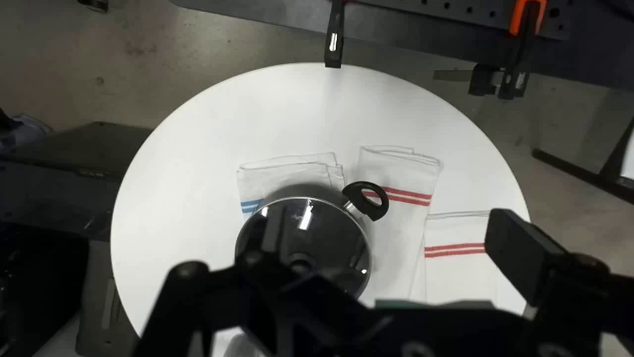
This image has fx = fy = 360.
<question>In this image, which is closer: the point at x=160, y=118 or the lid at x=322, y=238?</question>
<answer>the lid at x=322, y=238</answer>
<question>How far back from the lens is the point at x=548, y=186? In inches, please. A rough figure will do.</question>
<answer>64 in</answer>
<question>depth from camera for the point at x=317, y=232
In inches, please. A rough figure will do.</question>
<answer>27 in</answer>
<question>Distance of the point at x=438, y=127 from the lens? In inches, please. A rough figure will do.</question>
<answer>27 in</answer>
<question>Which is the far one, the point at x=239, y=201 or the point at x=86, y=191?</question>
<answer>the point at x=86, y=191</answer>
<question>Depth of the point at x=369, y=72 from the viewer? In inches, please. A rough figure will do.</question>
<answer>26 in</answer>
